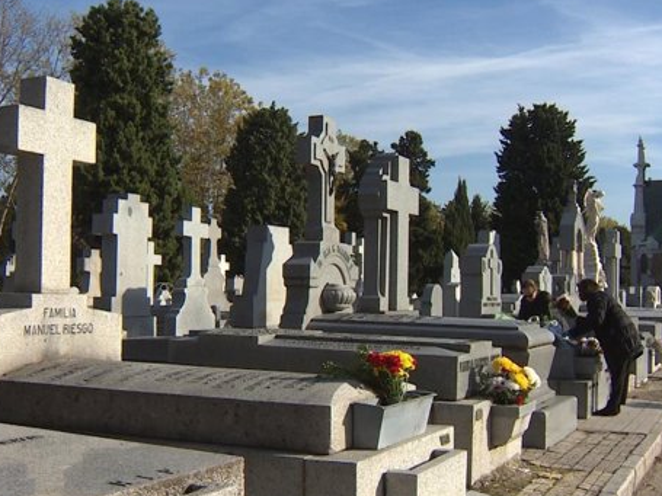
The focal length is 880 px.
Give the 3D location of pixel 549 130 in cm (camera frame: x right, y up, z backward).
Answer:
(1253, 677, -5033)

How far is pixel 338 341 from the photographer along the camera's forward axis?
7857 mm

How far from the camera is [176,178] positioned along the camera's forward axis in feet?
108

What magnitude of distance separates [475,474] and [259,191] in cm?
3388

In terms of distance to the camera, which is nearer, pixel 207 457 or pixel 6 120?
pixel 207 457

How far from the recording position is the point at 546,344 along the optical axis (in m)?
9.06

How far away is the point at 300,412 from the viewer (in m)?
4.94

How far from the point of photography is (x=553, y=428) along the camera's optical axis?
331 inches

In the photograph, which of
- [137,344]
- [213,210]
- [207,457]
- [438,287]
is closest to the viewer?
[207,457]

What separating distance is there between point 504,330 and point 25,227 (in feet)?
15.0

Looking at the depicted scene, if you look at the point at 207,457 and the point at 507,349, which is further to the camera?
the point at 507,349

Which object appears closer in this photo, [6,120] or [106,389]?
[106,389]

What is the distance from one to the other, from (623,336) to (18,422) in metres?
6.96

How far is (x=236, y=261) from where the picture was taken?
3956 centimetres

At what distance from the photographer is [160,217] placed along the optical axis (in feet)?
104

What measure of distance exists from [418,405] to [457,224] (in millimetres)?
46266

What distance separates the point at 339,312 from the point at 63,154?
5077 mm

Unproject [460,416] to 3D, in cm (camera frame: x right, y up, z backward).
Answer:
(96, -126, -653)

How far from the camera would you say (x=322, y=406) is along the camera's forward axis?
4886 millimetres

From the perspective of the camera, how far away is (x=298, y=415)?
16.2 ft

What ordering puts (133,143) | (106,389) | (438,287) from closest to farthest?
(106,389) → (438,287) → (133,143)

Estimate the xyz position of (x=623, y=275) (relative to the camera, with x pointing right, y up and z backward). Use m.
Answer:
(24.73, -2.33, -73.76)

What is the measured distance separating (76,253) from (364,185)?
77.0ft
